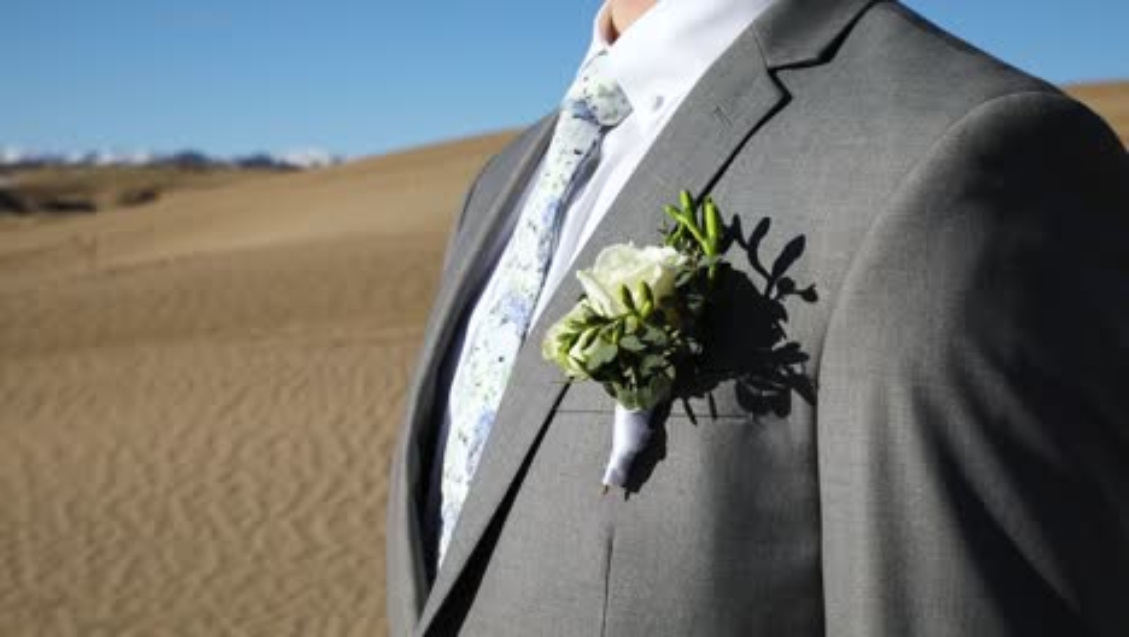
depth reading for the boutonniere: 33.7 inches
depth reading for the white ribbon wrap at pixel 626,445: 33.7 inches
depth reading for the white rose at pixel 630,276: 33.3 inches
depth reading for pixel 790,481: 32.6 inches
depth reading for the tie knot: 39.1 inches
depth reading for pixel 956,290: 31.2 inches
